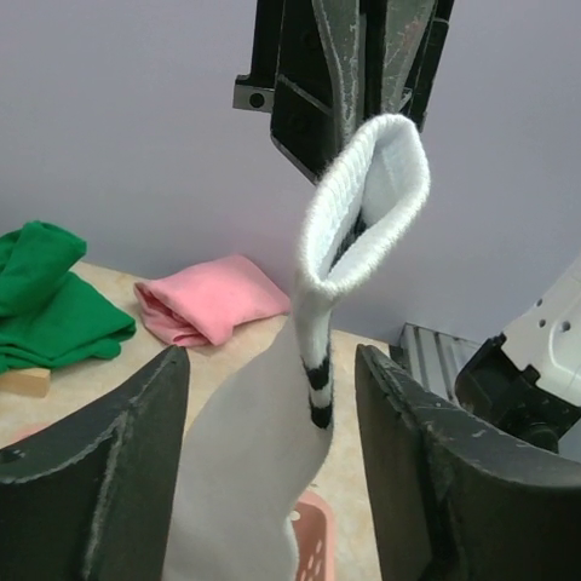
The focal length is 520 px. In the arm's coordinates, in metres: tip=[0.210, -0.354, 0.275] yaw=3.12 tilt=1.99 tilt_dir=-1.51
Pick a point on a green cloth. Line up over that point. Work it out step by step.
Green cloth: pixel (17, 315)
Going straight down, the gripper lands at: (261, 397)
Offset right in the picture ≈ -0.217 m
Offset up in the picture ≈ 0.332 m
Picture right, in the arm's axes = (cos(yaw), sin(yaw)) = (cos(3.12), sin(3.12)) = (-1.000, 0.022)
Picture up, in the arm's axes = (-sin(yaw), cos(yaw)) = (-0.022, -1.000)
Move = offset right * picture right + offset up * picture up = -0.217 * (-1.000, 0.022) + 0.332 * (-0.022, -1.000) = (0.210, -0.337) m
Goal = tip + move = (0.210, -0.354) + (0.210, -0.337) = (0.420, -0.691) m
Distance to move = sqrt(0.210^2 + (-0.337)^2) = 0.397 m
Lined up to begin with (within 0.02 m)? 0.397 >= 0.02, so no
